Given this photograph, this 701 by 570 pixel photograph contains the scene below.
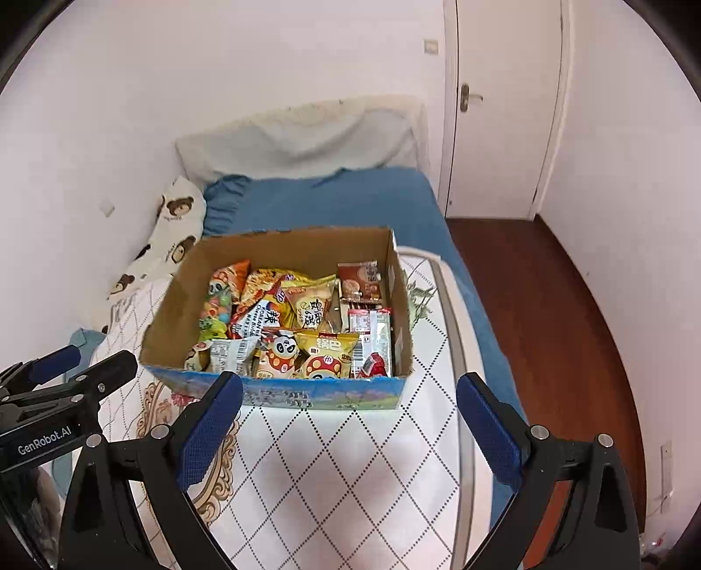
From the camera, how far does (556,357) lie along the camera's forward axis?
1.085 metres

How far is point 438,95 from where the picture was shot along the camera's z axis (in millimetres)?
1169

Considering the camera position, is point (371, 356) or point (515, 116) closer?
point (371, 356)

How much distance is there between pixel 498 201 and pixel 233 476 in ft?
7.038

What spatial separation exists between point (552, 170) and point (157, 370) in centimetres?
231.5

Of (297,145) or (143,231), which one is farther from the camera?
(297,145)

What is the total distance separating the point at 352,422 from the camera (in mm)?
315

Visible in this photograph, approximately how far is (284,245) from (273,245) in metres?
0.018

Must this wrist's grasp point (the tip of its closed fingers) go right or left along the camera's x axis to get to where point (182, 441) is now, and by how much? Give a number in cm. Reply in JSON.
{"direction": "left", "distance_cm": 5.2}

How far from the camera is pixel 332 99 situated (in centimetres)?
117.9

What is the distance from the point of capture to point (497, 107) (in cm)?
116.5

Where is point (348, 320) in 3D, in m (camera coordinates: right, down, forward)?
(-0.001, 0.034, 0.381)

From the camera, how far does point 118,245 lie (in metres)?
0.930

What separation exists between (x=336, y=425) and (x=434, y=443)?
0.125 metres

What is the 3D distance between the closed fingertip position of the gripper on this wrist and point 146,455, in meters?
0.098

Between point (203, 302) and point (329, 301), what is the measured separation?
0.728 ft

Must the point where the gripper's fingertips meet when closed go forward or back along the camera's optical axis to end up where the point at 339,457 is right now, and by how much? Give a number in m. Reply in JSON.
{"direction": "forward", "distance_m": 0.157}

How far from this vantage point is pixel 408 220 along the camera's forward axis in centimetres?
111.0

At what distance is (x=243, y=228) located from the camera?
119.7 centimetres

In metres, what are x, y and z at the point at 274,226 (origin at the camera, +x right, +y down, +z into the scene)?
(-0.338, -0.317, 1.179)

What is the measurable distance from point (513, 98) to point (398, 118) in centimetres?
78.8

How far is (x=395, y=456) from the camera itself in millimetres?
283

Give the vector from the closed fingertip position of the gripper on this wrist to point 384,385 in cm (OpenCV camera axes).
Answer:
(3.4, 5.1, 12.5)

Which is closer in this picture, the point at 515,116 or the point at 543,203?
the point at 515,116

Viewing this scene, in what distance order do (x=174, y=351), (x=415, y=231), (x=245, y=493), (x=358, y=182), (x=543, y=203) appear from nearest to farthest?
(x=245, y=493)
(x=174, y=351)
(x=415, y=231)
(x=358, y=182)
(x=543, y=203)

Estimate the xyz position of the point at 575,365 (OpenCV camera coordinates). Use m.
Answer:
(1.201, 0.368, 1.029)

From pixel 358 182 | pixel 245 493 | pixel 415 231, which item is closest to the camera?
pixel 245 493
